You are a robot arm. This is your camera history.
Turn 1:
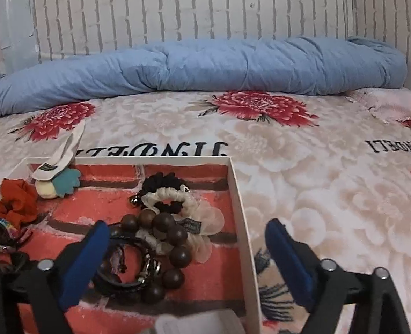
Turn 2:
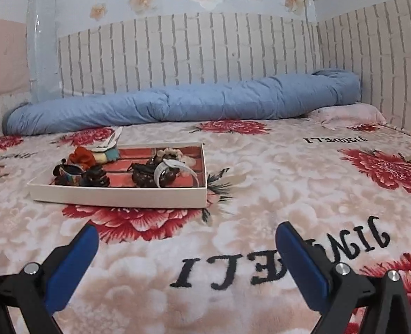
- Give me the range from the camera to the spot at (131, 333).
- Close to 126 millimeters.
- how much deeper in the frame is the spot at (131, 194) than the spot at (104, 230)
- Looks like 47 millimeters.
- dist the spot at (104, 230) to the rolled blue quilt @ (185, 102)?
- Around 742 millimeters, point to point.
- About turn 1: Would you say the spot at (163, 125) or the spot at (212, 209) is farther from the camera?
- The spot at (163, 125), I'd say.
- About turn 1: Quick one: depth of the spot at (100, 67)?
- 584 millimeters, roughly.
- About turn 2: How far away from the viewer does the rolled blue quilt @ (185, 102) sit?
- It's about 903 millimeters away.
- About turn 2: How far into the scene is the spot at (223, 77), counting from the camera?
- The spot at (223, 77) sits about 1276 millimeters away.
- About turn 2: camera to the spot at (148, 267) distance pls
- Roughly 208 millimeters.
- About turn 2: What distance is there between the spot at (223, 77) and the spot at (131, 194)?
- Around 1166 millimeters.
